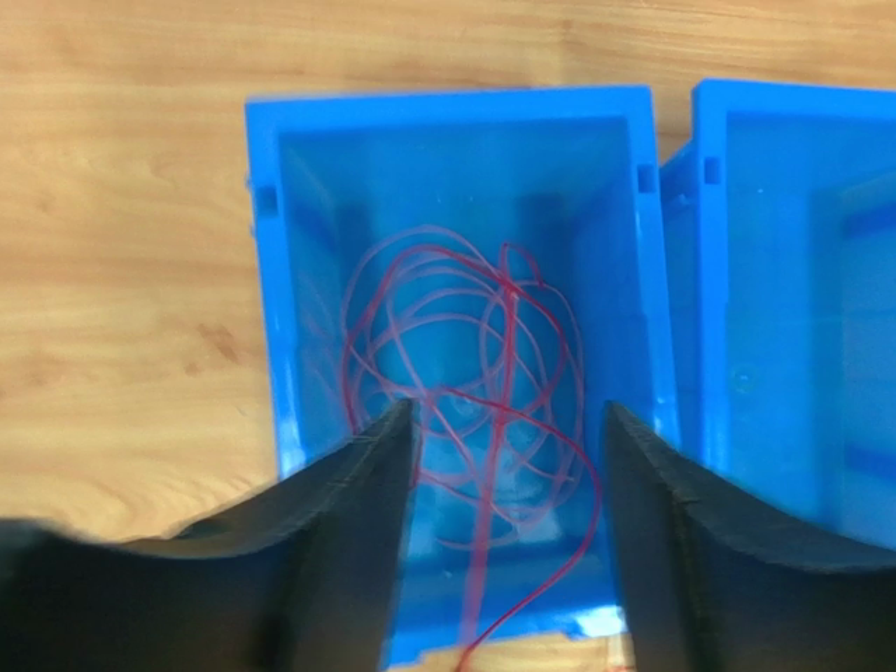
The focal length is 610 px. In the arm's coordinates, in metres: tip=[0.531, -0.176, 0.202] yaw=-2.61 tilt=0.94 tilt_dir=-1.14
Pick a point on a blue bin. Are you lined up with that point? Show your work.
Blue bin: pixel (459, 206)
Going straight down, the gripper lands at: (465, 392)
Offset right in the picture ≈ -0.005 m
Offset up in the picture ≈ 0.102 m
Picture right, in the arm's axes = (cos(yaw), sin(yaw)) = (cos(-2.61), sin(-2.61)) = (-0.862, -0.507)
Picture up, in the arm's axes = (-sin(yaw), cos(yaw)) = (0.507, -0.862)
Move = offset right * picture right + offset up * picture up = -0.005 * (-0.862, -0.507) + 0.102 * (0.507, -0.862) = (0.056, -0.085) m
Target = tip + move = (0.531, -0.176) + (0.056, -0.085) = (0.587, -0.261) m
Distance to move = sqrt(0.056^2 + (-0.085)^2) = 0.102 m
Lined up (within 0.02 m)? 0.102 >= 0.02, so no
